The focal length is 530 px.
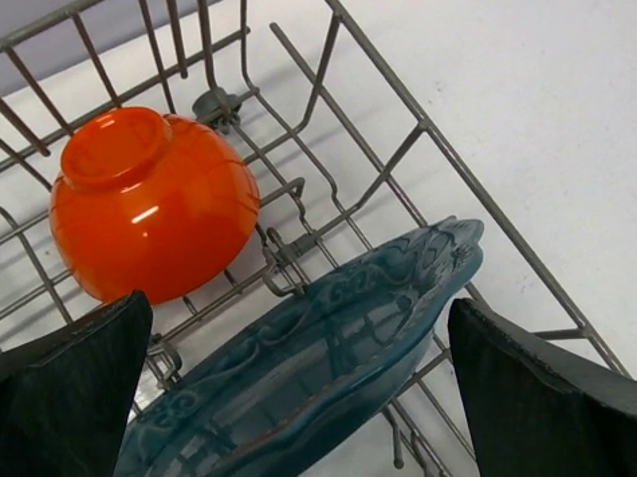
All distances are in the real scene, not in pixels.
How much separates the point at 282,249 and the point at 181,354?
0.095 meters

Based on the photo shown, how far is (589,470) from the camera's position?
0.072m

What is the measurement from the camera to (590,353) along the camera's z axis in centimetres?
38.6

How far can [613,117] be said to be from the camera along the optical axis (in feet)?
1.445

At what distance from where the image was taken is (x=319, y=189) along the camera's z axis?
381 millimetres

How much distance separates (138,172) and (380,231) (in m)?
0.193

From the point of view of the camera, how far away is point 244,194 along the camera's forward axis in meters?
0.273

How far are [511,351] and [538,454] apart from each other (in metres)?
0.019

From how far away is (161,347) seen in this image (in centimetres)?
31.9

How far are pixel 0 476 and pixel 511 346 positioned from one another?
0.302 feet

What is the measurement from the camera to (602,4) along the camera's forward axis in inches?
18.43

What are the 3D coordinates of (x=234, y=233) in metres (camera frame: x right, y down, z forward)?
(-0.042, -0.002, 0.262)

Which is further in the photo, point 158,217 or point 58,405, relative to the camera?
point 158,217

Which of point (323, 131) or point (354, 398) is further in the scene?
point (323, 131)

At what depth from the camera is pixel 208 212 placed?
25.4 cm

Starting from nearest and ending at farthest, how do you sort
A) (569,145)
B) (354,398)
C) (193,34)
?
(354,398), (193,34), (569,145)

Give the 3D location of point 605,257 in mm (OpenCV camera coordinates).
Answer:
(224, 15, 407)

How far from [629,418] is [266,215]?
31.9 centimetres

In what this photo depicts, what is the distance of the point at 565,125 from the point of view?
0.431 m

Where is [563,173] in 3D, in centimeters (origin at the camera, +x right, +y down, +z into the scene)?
(19.7, -5.2, 42.0)

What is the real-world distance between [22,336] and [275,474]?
26.0 cm

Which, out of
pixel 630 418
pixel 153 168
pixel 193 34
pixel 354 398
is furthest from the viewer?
pixel 193 34

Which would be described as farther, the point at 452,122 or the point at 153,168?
the point at 452,122
